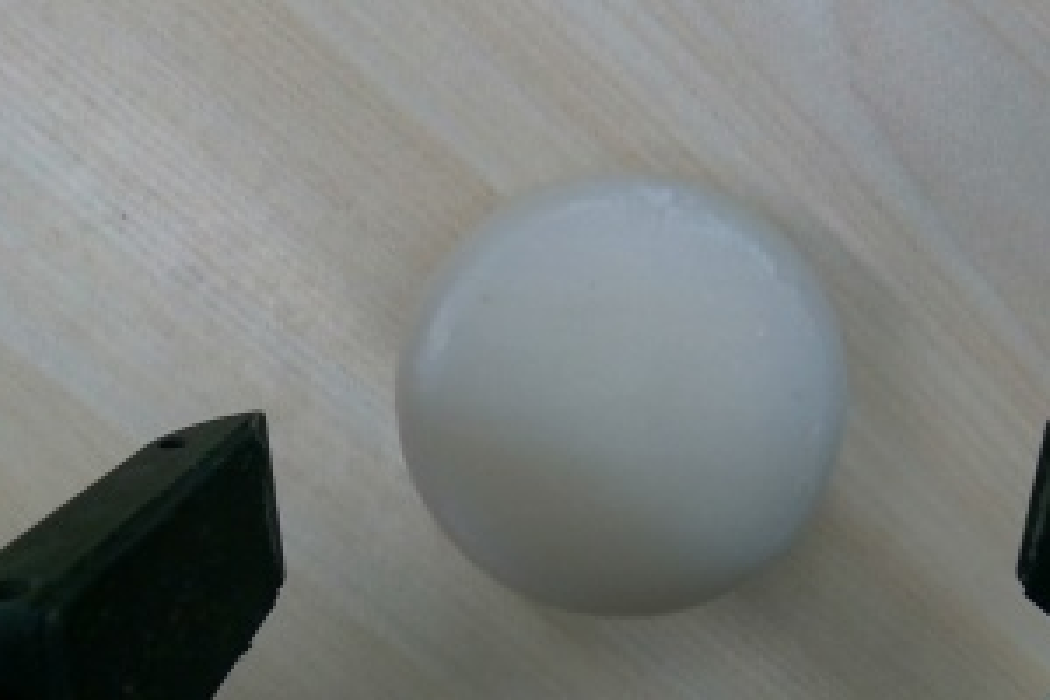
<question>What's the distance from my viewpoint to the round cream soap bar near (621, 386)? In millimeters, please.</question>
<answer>102 millimeters.</answer>
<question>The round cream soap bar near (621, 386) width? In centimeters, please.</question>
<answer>6.2 centimeters.</answer>
